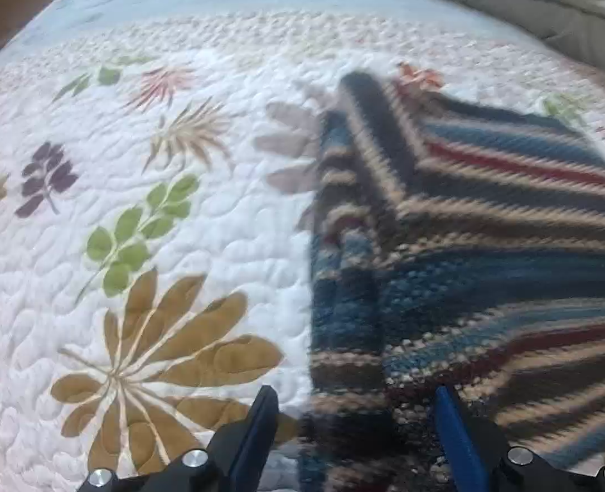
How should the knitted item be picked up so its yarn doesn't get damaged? Gently, without snagging or stretching it
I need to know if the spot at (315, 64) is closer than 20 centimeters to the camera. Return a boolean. false
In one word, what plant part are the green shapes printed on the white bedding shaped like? Leaves
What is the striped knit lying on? The striped knit is lying on a white quilt with a leaf and flower pattern.
